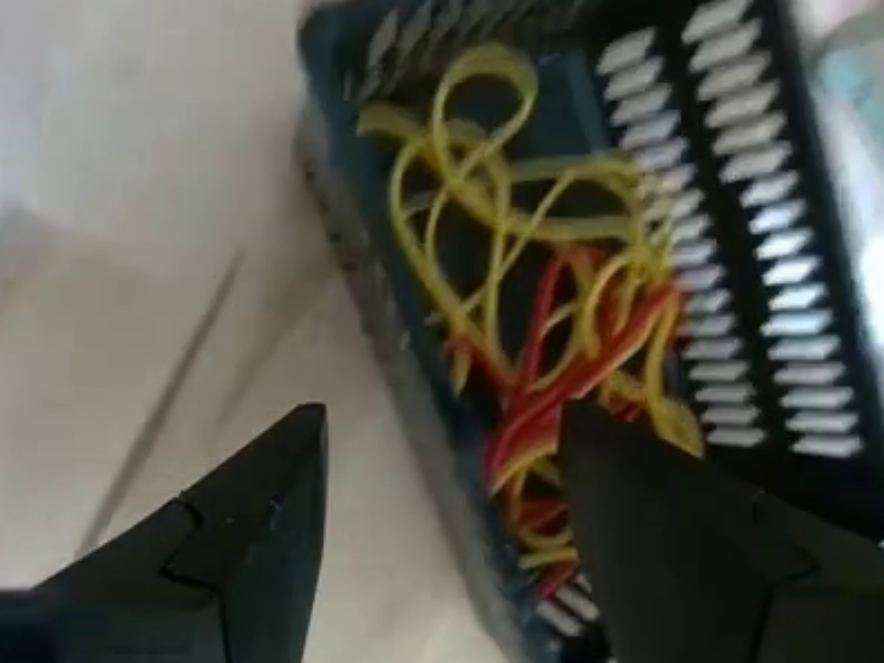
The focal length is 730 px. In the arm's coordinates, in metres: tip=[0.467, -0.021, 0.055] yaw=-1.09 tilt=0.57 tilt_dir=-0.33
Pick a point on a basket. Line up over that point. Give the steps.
Basket: at (646, 14)
Spot straight below the gripper: (420, 429)
Gap right in the image ≈ 0.072 m
Gap up in the image ≈ 0.092 m
Image right, in the arm's axes = (cos(yaw), sin(yaw)) = (cos(-1.09), sin(-1.09)) = (0.462, -0.887)
Image up, in the arm's axes = (-sin(yaw), cos(yaw)) = (0.887, 0.462)
Move = gap right × image right + gap up × image up = 0.072 × (0.462, -0.887) + 0.092 × (0.887, 0.462) = (0.115, -0.021) m
New position = tip + move = (0.467, -0.021) + (0.115, -0.021) = (0.582, -0.042) m
Length of the move = √(0.115² + (-0.021)²) = 0.117 m
Lined up before moving (within 0.02 m)? 0.117 ≥ 0.02, so no
